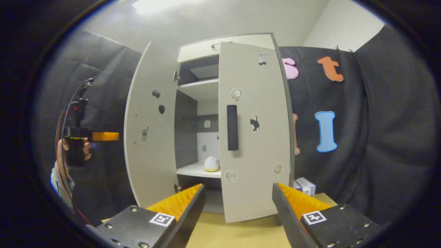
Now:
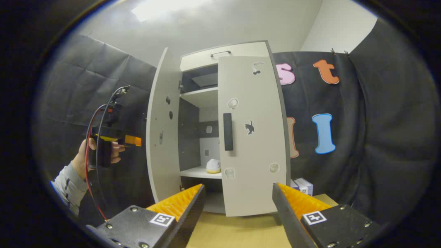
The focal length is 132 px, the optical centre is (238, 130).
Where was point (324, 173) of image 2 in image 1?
[325, 172]
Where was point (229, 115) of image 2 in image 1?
[234, 107]
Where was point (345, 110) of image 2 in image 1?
[348, 109]
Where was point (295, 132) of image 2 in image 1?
[297, 129]
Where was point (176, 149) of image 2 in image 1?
[172, 145]
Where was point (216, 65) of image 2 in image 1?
[217, 56]
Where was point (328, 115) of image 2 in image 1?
[331, 113]
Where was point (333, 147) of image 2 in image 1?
[334, 146]
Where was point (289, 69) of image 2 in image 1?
[293, 64]
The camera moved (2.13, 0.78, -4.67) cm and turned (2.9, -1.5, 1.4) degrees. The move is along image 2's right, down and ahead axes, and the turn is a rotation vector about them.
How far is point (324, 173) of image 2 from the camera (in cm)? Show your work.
Same point in image 1: (325, 172)
Lens distortion: too large to triangulate
Estimated depth ≈ 79.0 cm
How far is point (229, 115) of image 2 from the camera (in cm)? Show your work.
Same point in image 1: (234, 107)
Lens distortion: small
With the camera's turn undone = (234, 107) rotated by (-2.9, 1.5, -1.4) degrees = (237, 114)
Parallax in x = 237 − 229 = 8 px, too small to triangulate
Estimated depth ≈ 50.6 cm
